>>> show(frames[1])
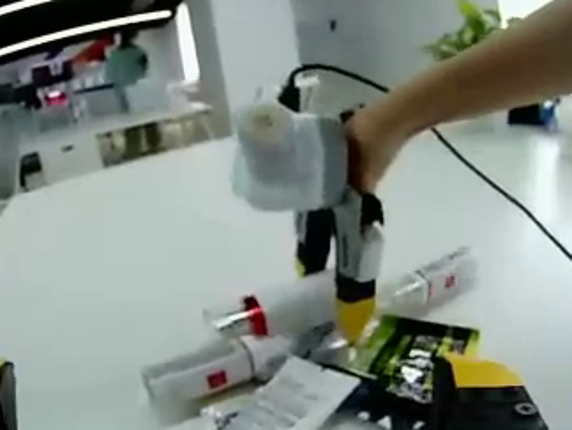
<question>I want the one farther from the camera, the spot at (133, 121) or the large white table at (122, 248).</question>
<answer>The spot at (133, 121).</answer>
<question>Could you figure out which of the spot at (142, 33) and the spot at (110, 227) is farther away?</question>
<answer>The spot at (142, 33).</answer>
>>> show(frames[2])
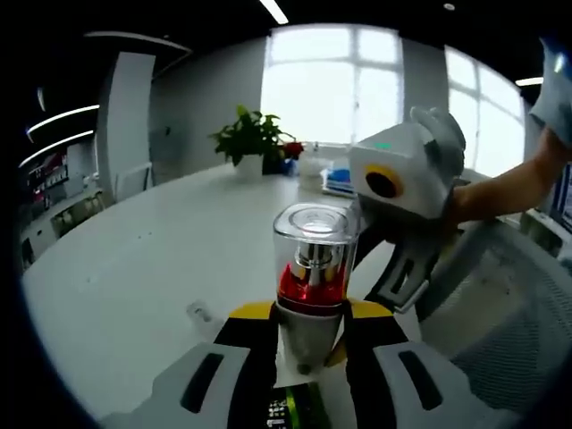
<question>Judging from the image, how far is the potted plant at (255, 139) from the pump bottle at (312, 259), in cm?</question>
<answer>About 85.2 cm.</answer>
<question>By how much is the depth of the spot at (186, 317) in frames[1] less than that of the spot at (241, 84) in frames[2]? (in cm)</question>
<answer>147.1 cm.</answer>
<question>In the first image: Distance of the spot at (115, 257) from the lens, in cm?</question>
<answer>About 49.5 cm.</answer>
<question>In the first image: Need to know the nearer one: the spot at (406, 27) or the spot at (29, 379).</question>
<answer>The spot at (29, 379).</answer>
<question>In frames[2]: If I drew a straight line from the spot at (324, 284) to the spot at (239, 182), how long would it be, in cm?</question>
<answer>About 83.8 cm.</answer>
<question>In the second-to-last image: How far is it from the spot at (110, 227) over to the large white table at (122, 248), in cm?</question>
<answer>About 10.3 cm.</answer>
